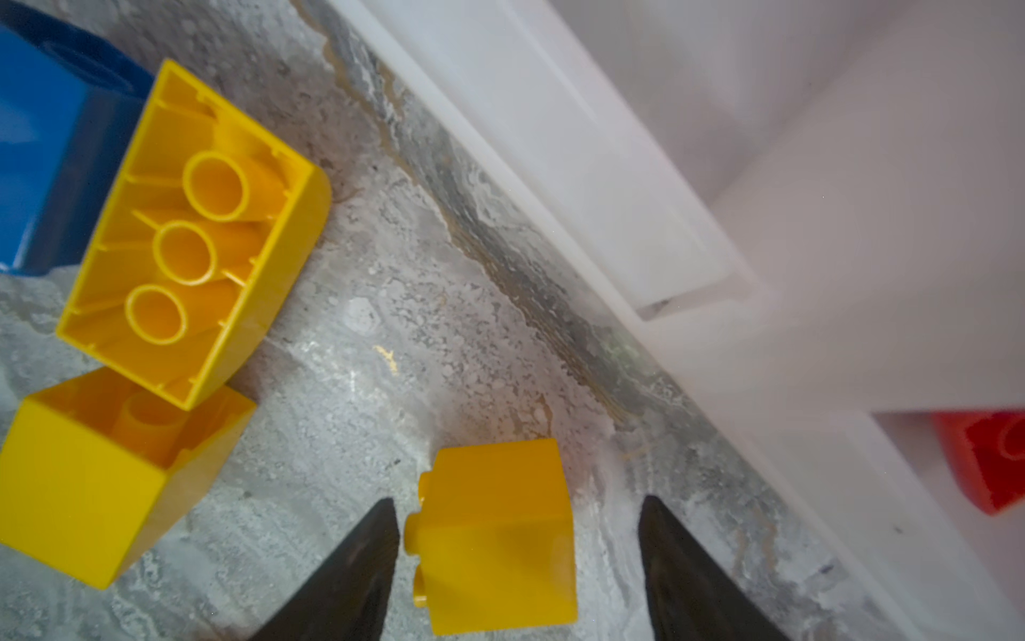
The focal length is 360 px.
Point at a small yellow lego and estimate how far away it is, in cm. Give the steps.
Pixel: (493, 533)
Edge pixels: (404, 545), (573, 530)
Apparent size = √((573 − 404)² + (545 − 530)²) = 170 px
True size ≈ 4.3 cm
Depth = focal length × true size ÷ apparent size = 360 × 4.3 ÷ 170 = 9.1 cm
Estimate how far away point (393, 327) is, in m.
0.107
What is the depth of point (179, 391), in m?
0.086
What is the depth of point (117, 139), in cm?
7.1
